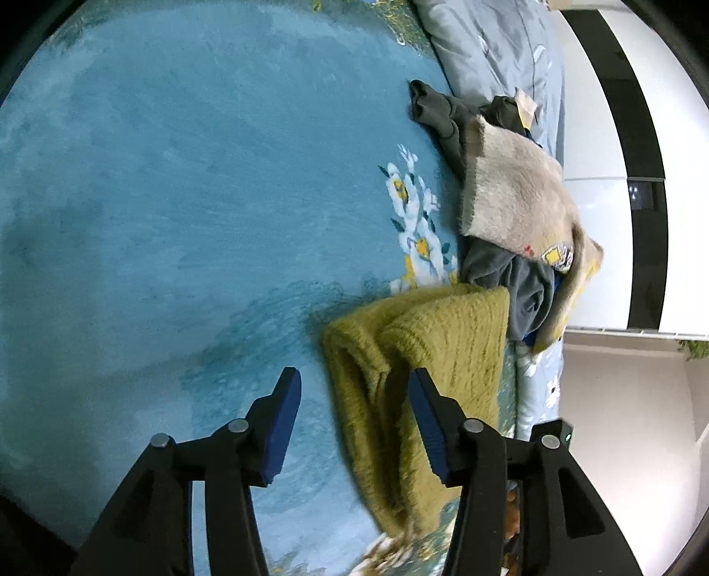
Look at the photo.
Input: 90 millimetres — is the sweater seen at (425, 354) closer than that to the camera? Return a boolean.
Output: False
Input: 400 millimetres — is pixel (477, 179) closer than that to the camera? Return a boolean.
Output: True
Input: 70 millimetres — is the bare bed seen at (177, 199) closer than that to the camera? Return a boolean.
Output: False
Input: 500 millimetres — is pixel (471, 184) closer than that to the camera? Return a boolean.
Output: True
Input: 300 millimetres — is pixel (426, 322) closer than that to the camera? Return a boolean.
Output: True
